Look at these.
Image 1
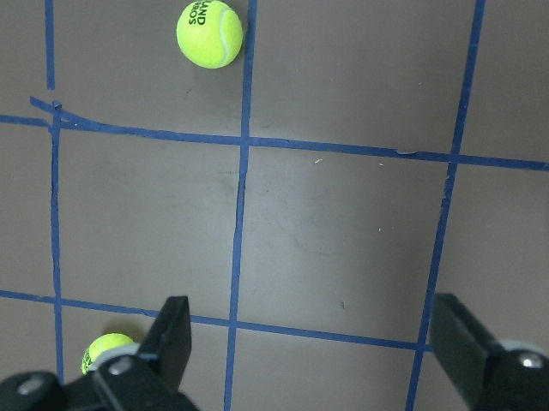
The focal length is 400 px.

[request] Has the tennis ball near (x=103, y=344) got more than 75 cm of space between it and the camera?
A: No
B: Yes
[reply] A
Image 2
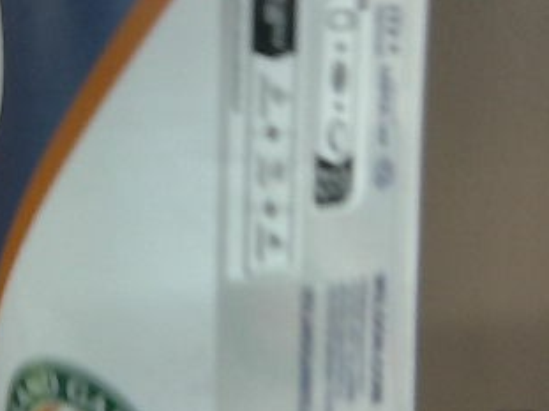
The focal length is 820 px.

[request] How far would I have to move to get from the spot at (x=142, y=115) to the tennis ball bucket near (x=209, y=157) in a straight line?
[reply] 1.0 cm.
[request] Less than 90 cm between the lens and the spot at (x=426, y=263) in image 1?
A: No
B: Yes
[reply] B
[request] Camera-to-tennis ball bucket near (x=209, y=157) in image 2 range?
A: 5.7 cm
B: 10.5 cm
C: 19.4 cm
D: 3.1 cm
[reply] B
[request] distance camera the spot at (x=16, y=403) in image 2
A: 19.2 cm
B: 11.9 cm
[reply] B
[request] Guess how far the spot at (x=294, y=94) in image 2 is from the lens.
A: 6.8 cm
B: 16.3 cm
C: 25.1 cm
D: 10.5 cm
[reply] D
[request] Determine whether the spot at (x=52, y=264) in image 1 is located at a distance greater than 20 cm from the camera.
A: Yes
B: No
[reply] A
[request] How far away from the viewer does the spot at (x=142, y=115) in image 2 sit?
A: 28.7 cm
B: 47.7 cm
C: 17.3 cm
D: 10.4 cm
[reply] D
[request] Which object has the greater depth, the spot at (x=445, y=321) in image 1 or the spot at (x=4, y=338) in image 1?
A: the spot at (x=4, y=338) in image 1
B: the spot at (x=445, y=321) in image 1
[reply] A
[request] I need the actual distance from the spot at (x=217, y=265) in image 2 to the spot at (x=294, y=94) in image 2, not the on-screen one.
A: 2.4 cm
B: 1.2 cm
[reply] A
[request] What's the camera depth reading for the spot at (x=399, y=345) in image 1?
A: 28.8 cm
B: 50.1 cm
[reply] B
